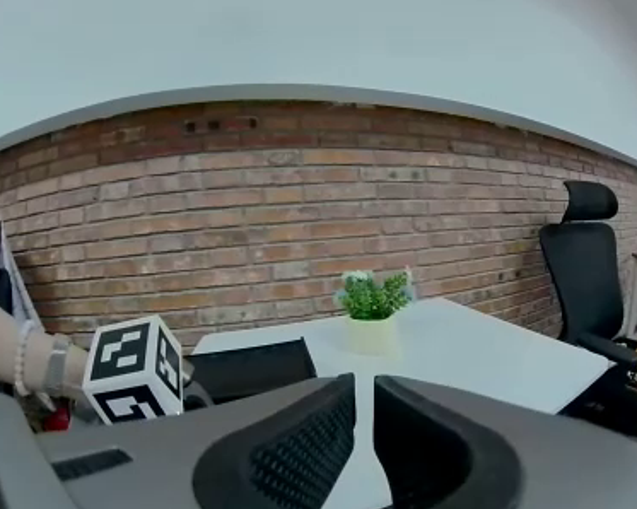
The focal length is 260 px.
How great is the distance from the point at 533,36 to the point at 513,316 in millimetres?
1338

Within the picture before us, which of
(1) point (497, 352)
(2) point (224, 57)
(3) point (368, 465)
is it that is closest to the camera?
(3) point (368, 465)

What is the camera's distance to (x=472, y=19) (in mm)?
674

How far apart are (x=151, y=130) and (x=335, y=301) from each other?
2.713 feet

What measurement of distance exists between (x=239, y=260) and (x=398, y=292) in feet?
1.61

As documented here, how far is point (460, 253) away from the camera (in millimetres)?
886

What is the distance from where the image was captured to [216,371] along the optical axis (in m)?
0.42

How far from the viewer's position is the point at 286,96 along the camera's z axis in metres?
0.72

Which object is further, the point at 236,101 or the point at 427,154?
the point at 427,154

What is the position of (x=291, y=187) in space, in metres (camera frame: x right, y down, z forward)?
(-0.089, -0.211, 0.804)

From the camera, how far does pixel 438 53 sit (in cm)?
67.3

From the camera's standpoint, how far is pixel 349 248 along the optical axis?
837mm

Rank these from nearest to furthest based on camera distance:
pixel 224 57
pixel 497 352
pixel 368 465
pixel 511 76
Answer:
pixel 368 465, pixel 497 352, pixel 224 57, pixel 511 76

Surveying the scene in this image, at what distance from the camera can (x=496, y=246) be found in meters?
0.90

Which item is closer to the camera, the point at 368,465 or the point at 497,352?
the point at 368,465

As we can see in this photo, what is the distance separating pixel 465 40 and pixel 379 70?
0.42 meters

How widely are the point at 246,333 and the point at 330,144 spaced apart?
65.6cm

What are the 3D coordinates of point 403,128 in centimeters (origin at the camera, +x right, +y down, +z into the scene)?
(29.5, -45.2, 82.8)

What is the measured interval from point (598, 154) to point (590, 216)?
74.9cm

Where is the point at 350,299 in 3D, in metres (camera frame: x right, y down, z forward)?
(0.073, 0.105, 0.588)

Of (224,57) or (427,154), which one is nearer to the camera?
(224,57)

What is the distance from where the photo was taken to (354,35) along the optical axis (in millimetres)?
644

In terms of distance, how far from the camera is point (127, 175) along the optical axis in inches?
29.51
